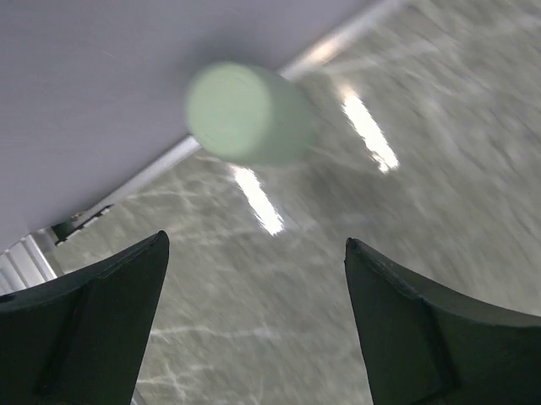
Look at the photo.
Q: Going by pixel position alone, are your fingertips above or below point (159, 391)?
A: Above
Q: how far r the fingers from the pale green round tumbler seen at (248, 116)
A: Around 3.1 inches
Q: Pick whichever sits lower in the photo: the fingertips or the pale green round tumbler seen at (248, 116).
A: The fingertips
